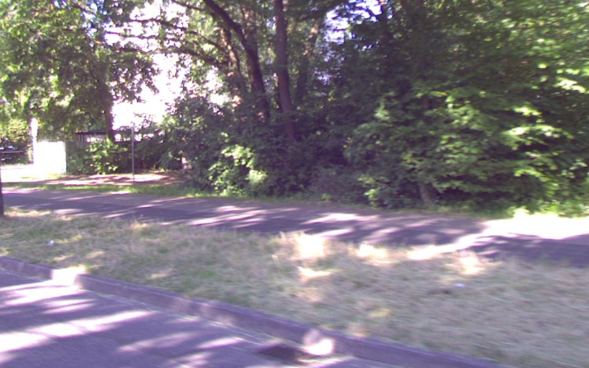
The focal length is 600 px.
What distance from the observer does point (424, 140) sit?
1202 centimetres

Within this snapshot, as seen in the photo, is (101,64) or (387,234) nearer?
(387,234)

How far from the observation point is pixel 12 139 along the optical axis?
1494 inches

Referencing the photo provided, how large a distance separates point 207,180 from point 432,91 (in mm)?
10049

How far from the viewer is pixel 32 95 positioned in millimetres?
24485

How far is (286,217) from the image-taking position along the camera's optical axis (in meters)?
11.1

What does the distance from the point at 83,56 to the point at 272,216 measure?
1548 cm

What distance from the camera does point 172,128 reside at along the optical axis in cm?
2004

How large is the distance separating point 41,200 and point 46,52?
33.6 feet

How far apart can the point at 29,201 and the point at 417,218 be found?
10.1m

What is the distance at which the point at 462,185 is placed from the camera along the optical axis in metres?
12.0

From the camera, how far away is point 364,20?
1124cm

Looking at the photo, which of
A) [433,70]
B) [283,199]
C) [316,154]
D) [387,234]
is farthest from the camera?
[316,154]

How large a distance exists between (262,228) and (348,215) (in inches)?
79.3

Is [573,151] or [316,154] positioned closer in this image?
[573,151]

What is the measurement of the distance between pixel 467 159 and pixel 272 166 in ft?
19.3

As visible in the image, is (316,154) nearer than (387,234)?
No

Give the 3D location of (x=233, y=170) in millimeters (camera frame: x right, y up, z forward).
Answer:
(-1761, 362, 17010)

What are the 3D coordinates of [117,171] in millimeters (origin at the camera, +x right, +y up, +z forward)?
(-8053, 531, 26538)

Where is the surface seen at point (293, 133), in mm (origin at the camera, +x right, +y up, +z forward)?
(-36, 1422, 17136)

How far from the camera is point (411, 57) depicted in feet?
39.0

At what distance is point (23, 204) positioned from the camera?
47.5 ft

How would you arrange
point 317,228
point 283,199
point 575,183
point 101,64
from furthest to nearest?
point 101,64 → point 283,199 → point 575,183 → point 317,228
